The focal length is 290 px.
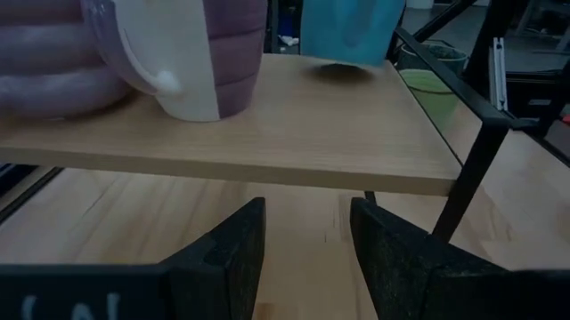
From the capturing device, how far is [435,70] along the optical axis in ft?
0.557

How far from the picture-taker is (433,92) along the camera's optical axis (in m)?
0.343

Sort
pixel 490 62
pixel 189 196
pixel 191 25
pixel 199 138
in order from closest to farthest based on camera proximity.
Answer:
pixel 191 25, pixel 199 138, pixel 189 196, pixel 490 62

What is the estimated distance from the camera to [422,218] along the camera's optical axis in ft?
1.031

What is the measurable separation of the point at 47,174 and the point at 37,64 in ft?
0.843

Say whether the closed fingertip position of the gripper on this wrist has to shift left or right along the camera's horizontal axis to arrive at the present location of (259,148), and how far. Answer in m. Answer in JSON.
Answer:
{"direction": "left", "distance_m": 0.025}

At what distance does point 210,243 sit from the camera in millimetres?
69

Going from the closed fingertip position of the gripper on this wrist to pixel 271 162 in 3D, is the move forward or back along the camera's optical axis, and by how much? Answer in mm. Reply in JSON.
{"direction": "forward", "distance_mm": 38}

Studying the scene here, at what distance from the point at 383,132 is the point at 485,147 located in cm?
5.8

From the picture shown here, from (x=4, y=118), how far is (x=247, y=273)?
0.195 meters

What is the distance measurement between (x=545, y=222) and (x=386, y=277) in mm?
353

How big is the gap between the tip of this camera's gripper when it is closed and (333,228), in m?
0.198

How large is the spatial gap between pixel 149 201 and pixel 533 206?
442 millimetres

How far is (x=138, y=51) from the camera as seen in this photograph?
5.47 inches

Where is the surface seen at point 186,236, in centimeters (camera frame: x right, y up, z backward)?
(-9.9, -7.2, -28.2)

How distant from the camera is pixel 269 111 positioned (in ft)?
0.627

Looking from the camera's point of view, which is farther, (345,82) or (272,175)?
(345,82)

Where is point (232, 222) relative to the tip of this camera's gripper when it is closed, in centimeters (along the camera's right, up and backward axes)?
(-2.6, 0.2, 2.7)

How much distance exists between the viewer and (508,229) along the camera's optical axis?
30.5 cm

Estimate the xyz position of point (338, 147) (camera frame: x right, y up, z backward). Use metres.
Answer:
(0.029, 0.009, -0.161)

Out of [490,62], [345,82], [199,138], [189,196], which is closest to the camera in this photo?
[199,138]

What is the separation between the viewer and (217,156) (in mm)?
150

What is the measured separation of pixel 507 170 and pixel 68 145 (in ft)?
1.587

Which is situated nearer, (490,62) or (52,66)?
(52,66)

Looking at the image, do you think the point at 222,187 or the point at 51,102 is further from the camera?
the point at 222,187

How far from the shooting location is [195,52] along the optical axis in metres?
0.141

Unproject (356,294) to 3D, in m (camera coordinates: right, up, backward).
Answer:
(0.058, -0.111, -0.241)
